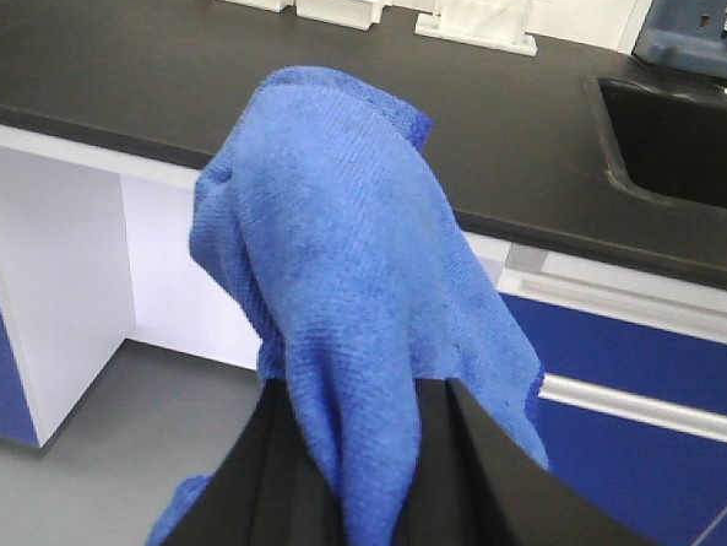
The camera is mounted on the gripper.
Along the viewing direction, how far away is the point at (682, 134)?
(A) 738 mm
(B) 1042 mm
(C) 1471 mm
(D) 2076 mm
B
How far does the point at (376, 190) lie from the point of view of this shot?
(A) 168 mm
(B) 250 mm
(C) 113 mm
C
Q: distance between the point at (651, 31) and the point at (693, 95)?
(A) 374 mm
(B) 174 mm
B
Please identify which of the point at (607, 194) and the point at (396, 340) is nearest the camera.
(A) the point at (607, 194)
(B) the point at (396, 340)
B
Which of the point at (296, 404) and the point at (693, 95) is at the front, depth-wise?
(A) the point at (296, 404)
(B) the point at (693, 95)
A
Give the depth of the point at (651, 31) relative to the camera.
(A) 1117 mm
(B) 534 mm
A
